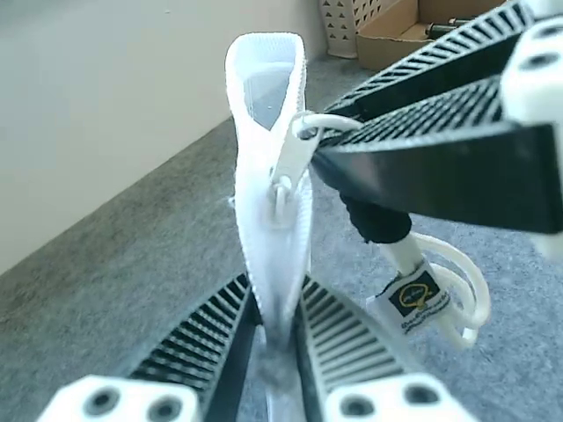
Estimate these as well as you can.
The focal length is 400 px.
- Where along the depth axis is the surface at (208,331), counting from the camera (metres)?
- 0.099 m
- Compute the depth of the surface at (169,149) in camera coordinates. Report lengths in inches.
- 26.0 in
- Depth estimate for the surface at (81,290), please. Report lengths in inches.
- 18.5 in
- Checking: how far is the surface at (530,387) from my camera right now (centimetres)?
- 29.7 cm
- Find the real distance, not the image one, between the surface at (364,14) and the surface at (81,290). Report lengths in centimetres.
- 67.8 cm
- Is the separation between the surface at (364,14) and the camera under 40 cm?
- No
